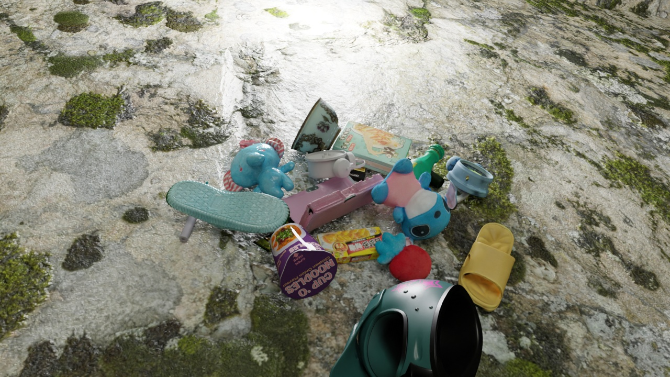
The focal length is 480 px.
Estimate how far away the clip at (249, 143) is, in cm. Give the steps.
Opposite edges: (239, 147), (258, 140)
Actual size ≈ 5.4 cm
Apparent size = √((258 − 239)² + (147 − 140)²) = 20 px
Distance from the camera = focal length × actual size ÷ apparent size = 480 × 5.4 ÷ 20 = 129.6 cm
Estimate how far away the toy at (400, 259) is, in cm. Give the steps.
Opposite edges: (381, 235), (429, 273)
Actual size ≈ 13.3 cm
Apparent size = √((429 − 381)² + (273 − 235)²) = 61 px
Distance from the camera = focal length × actual size ÷ apparent size = 480 × 13.3 ÷ 61 = 104.7 cm
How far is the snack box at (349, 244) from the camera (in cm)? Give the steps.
Opposite edges: (318, 242), (382, 233)
Actual size ≈ 14.5 cm
Apparent size = √((382 − 318)² + (242 − 233)²) = 65 px
Distance from the camera = focal length × actual size ÷ apparent size = 480 × 14.5 ÷ 65 = 107.1 cm
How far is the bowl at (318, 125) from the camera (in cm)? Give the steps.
Opposite edges: (326, 102), (299, 151)
Actual size ≈ 15.1 cm
Apparent size = √((326 − 299)² + (151 − 102)²) = 56 px
Distance from the camera = focal length × actual size ÷ apparent size = 480 × 15.1 ÷ 56 = 129.4 cm
